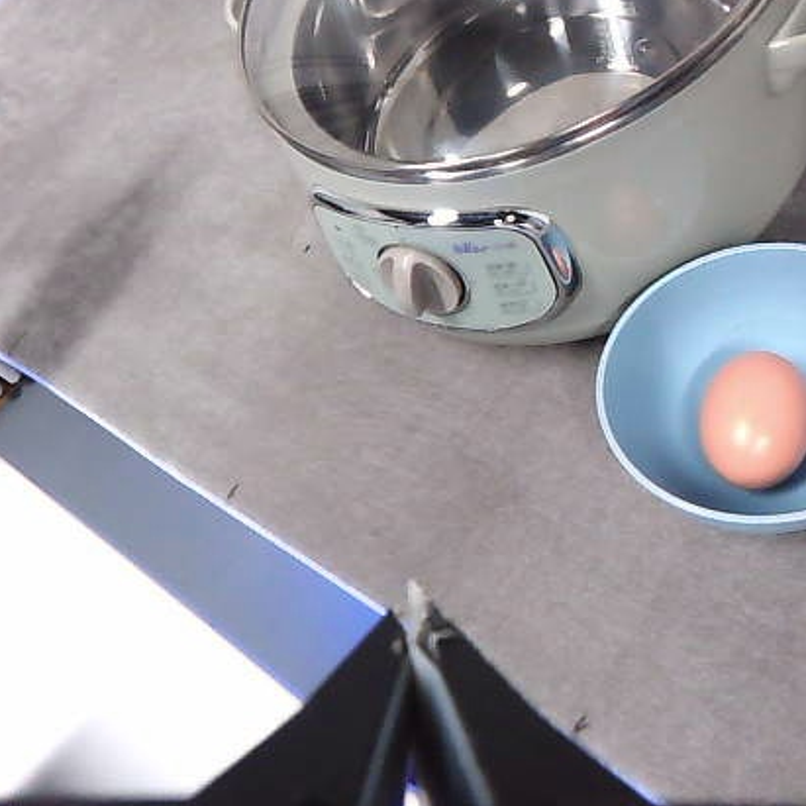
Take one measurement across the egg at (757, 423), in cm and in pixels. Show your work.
Actual size ≈ 5.6 cm
Endpoints: (757, 352), (757, 489)
Apparent size = 489 − 352 = 137 px
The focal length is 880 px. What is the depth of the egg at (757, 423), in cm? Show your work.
Distance = focal length × actual size ÷ apparent size = 880 × 5.6 ÷ 137 = 36.0 cm
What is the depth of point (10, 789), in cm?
44.8
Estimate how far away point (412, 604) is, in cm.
13.0
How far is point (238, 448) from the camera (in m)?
0.482
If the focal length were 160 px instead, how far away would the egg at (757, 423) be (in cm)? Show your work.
Distance = focal length × actual size ÷ apparent size = 160 × 5.6 ÷ 137 = 6.5 cm
